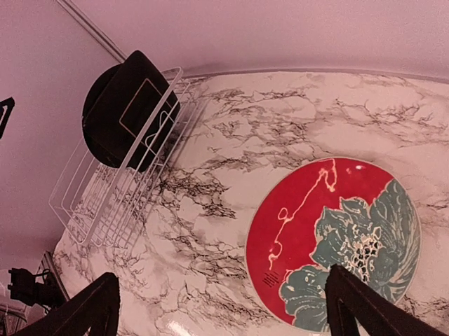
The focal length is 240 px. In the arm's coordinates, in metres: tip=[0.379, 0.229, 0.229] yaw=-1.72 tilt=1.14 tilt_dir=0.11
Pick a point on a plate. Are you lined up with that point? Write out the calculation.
Plate: pixel (340, 210)
Spot straight below the gripper: (305, 298)
Offset right in the picture ≈ 0.060 m
Offset up in the picture ≈ 0.098 m
Picture right, in the arm's axes = (cos(yaw), sin(yaw)) = (cos(-1.72), sin(-1.72)) = (-0.149, -0.989)
Picture up, in the arm's axes = (-sin(yaw), cos(yaw)) = (0.989, -0.149)
Move = offset right × picture right + offset up × picture up = 0.060 × (-0.149, -0.989) + 0.098 × (0.989, -0.149) = (0.088, -0.074) m
Goal = tip + move = (0.379, 0.229) + (0.088, -0.074) = (0.467, 0.155) m
Distance to move = √(0.088² + (-0.074)²) = 0.115 m
Lined up (within 0.02 m)? 0.115 ≥ 0.02, so no
